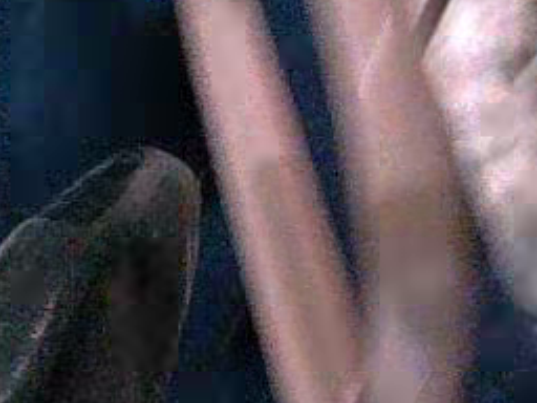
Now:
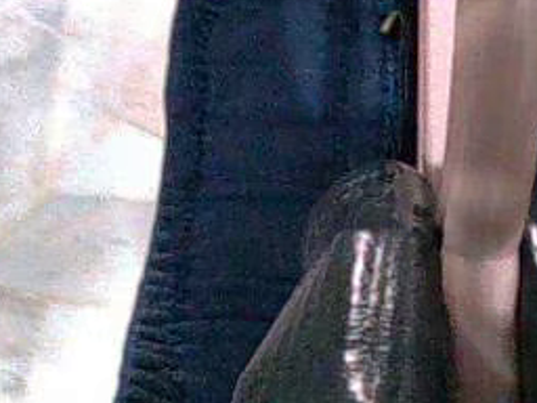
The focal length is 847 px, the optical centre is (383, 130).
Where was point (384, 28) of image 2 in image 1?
moved
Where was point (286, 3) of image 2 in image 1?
moved
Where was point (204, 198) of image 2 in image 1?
on the gripper
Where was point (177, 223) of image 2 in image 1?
on the gripper
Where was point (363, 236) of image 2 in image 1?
moved
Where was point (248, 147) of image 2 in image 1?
moved
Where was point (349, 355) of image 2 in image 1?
moved
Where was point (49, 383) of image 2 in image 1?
out of view
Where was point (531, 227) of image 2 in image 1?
moved
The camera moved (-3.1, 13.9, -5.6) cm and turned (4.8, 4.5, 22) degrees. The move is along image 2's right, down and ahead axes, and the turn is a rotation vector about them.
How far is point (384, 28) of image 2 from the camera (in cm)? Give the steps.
Match in image 1: it moved, so can't triangulate
Estimated depth ≈ 12.2 cm
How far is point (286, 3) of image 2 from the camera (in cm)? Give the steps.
Match in image 1: it moved, so can't triangulate
Estimated depth ≈ 12.2 cm
